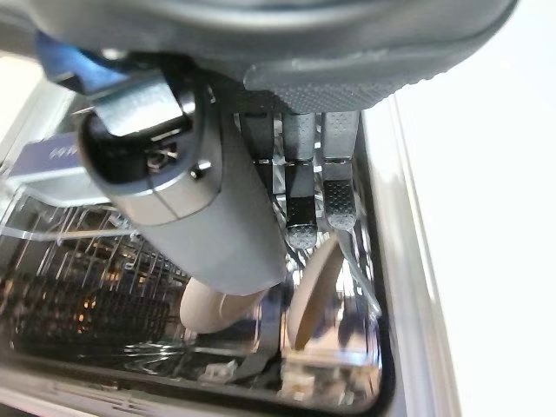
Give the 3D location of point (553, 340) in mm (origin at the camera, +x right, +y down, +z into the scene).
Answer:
(126, 56, 117)

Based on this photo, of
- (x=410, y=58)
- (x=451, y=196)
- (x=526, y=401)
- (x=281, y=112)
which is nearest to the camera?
(x=410, y=58)

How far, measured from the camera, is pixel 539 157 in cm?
16.5

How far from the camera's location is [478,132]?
0.621ft

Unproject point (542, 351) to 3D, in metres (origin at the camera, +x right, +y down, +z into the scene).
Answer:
(0.118, 0.060, 0.116)

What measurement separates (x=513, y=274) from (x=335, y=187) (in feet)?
0.343

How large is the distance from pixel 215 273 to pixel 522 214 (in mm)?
177

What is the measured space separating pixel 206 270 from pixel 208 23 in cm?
5.7

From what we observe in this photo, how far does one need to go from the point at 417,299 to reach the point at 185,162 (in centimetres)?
14.4

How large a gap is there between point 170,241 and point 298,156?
0.259 ft

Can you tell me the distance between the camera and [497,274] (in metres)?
0.139

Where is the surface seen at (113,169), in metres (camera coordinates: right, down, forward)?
(-0.033, -0.009, 0.053)

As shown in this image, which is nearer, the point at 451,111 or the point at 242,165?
the point at 242,165

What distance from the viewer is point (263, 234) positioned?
0.255 ft

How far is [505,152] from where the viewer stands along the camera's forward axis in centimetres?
17.4

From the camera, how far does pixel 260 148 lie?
11.9 cm

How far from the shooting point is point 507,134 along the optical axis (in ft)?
0.593

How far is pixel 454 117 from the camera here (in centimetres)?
20.3

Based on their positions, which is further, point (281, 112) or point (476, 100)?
point (476, 100)

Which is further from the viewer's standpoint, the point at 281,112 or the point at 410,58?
the point at 281,112

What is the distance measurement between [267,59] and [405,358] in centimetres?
14.5

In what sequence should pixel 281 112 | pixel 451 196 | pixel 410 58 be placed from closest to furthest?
pixel 410 58
pixel 281 112
pixel 451 196

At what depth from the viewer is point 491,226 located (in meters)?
0.153
